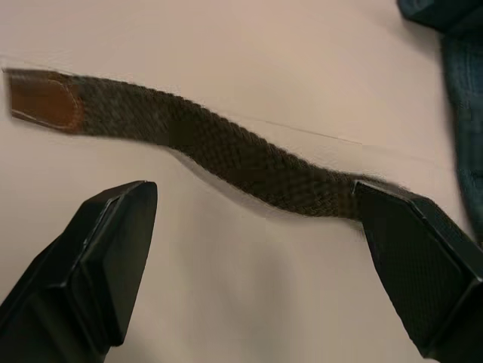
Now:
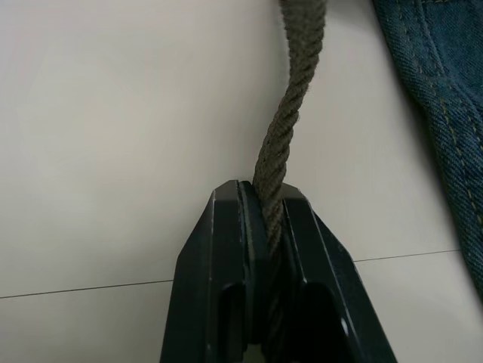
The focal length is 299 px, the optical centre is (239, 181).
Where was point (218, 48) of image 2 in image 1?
[349, 38]
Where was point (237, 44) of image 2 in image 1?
[359, 40]
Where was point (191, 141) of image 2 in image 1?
[327, 74]
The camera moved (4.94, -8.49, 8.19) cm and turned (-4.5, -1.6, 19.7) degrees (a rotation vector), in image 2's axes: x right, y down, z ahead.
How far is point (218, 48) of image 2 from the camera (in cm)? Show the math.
Match in image 1: (349, 38)
Lens distortion: small
With the camera's turn undone = (349, 38) rotated by (4.5, 1.6, -19.7) degrees = (302, -25)
Shift in x = 302 − 218 = 84 px
Pixels from centre = 302 − 239 = 63 px
Depth = (focal length × move right − pixels from centre × move ahead) ÷ shift = (299 × 4.94 − 63 × 8.19) ÷ 84 = (1477.06 − 515.97) ÷ 84 = 961.09 ÷ 84 = 11.4 cm
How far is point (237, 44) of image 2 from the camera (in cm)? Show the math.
Match in image 1: (359, 40)
Lens distortion: small
With the camera's turn undone = (359, 40) rotated by (4.5, 1.6, -19.7) degrees = (312, -27)
Shift in x = 312 − 237 = 75 px
Pixels from centre = 312 − 239 = 73 px
Depth = (focal length × move right − pixels from centre × move ahead) ÷ shift = (299 × 4.94 − 73 × 8.19) ÷ 75 = (1477.06 − 597.87) ÷ 75 = 879.19 ÷ 75 = 11.7 cm
